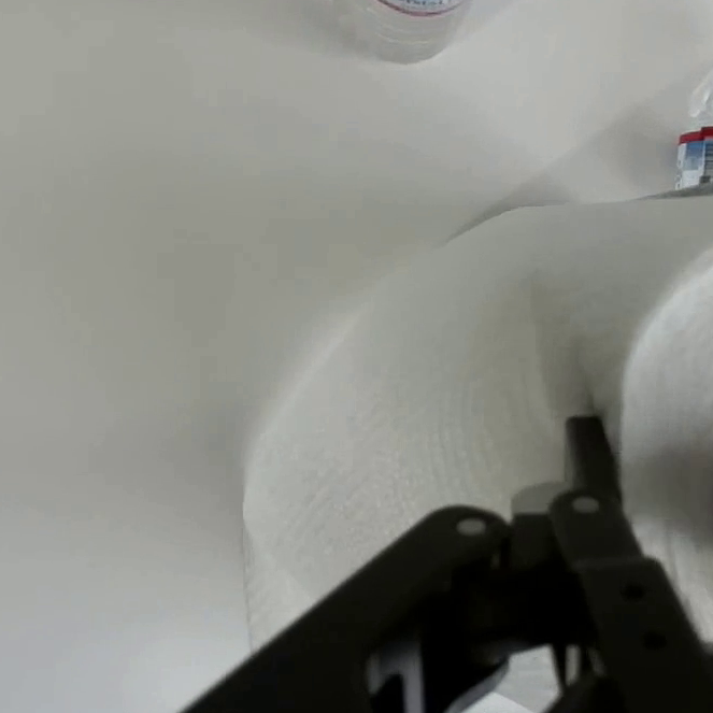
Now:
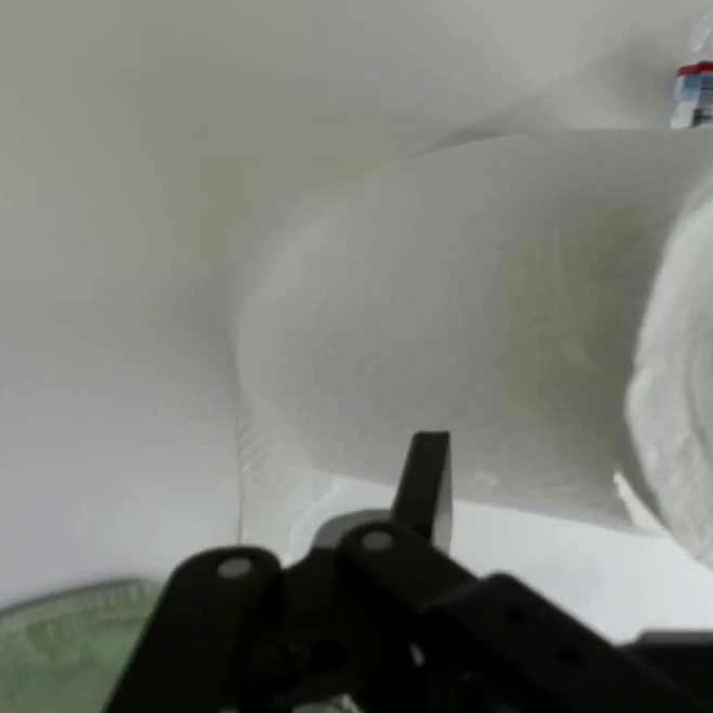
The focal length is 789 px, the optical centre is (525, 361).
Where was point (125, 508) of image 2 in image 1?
[128, 662]
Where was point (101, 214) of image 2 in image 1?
[84, 350]
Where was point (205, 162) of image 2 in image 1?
[190, 285]
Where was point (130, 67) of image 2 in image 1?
[105, 195]
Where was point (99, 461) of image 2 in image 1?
[97, 614]
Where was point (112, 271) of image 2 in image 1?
[99, 409]
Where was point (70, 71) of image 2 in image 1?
[43, 207]
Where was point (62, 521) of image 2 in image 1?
[61, 683]
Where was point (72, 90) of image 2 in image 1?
[46, 226]
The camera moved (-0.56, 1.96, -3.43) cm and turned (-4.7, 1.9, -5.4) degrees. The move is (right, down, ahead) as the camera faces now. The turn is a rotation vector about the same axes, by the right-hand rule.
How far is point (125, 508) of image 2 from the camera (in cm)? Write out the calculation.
Same point in image 1: (128, 662)
Lens distortion: small
Without the rotation = (128, 662) rotated by (4.7, -1.9, 5.4) degrees = (82, 556)
Disparity in y = 556 - 508 = 48 px
Pixels from centre = 556 - 361 = 195 px
Depth = (focal length · move down - pixels from centre · move ahead) / disparity = (789 · 1.96 - 195 · (-3.43)) / 48 = (1546.44 - (-668.85)) / 48 = 2215.29 / 48 = 46.2 cm
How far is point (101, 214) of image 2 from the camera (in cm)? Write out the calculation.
Same point in image 1: (84, 350)
Lens distortion: small
Without the rotation = (84, 350) rotated by (4.7, -1.9, 5.4) degrees = (52, 240)
Disparity in x = 52 - 101 = -49 px
Pixels from centre = 52 - 525 = -473 px
Depth = (focal length · move right - pixels from centre · move ahead) / disparity = (789 · (-0.56) - (-473) · (-3.43)) / (-49) = (-441.84 - 1622.39) / (-49) = -2064.23 / (-49) = 42.1 cm
